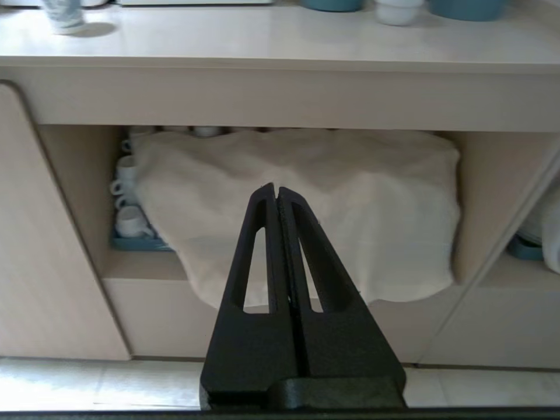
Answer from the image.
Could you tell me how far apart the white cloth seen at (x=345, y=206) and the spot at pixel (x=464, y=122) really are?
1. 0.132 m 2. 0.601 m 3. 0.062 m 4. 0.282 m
4. 0.282 m
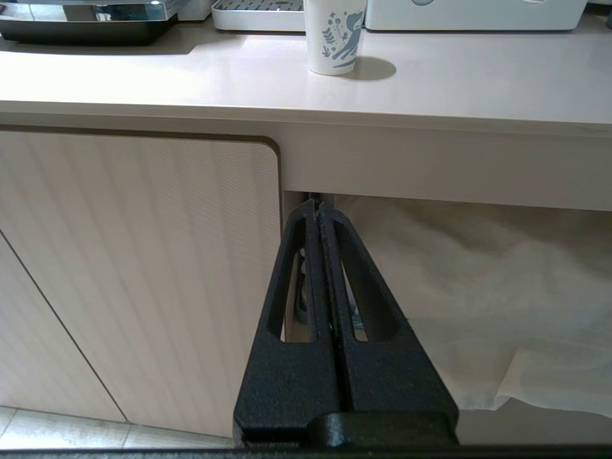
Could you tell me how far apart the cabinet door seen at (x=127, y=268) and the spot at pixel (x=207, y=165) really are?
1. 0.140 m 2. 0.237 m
2. 0.237 m
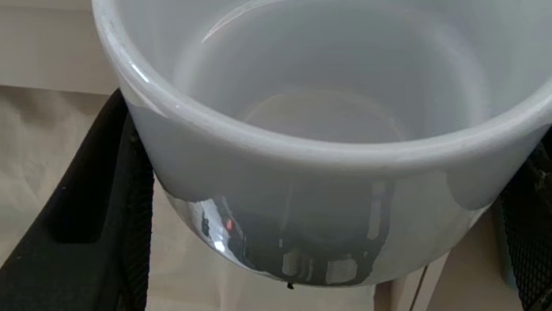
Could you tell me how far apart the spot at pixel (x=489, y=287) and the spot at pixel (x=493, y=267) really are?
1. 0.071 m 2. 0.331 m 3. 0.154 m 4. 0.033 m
4. 0.033 m
